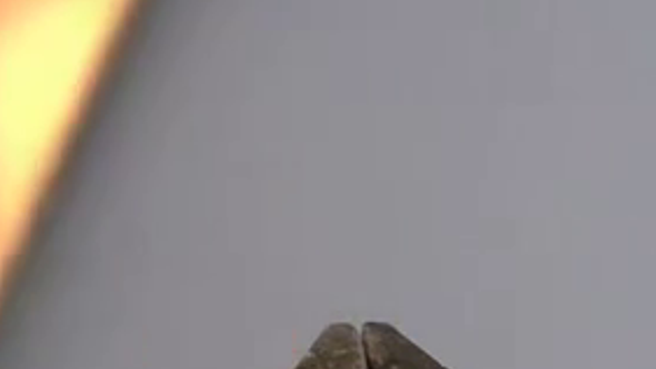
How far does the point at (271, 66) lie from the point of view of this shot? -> Around 259 mm
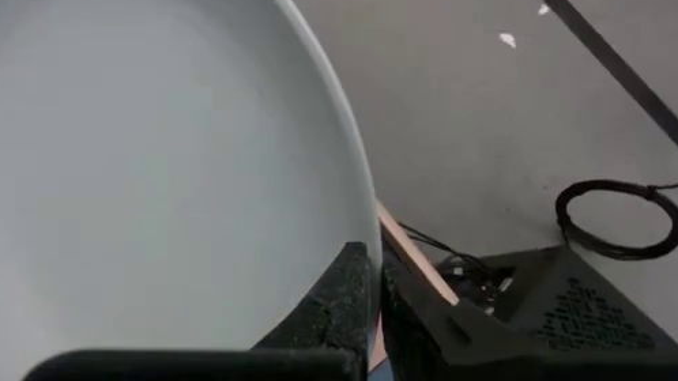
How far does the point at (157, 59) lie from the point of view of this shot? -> Around 141 mm
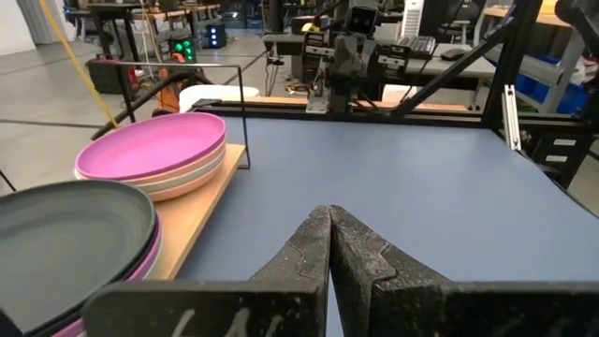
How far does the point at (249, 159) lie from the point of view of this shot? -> Around 558 mm
